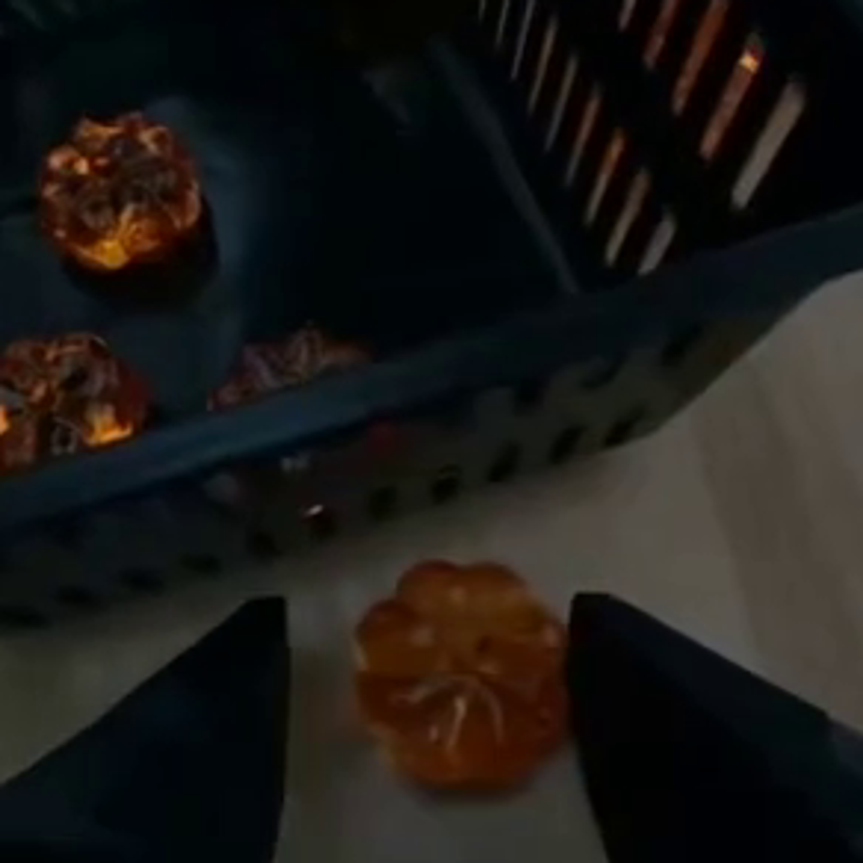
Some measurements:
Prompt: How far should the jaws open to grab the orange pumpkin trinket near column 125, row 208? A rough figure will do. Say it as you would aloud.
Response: two centimetres

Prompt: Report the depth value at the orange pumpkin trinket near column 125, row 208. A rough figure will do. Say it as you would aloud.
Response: fourteen centimetres

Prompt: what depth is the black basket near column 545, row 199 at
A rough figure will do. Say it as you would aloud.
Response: thirteen centimetres

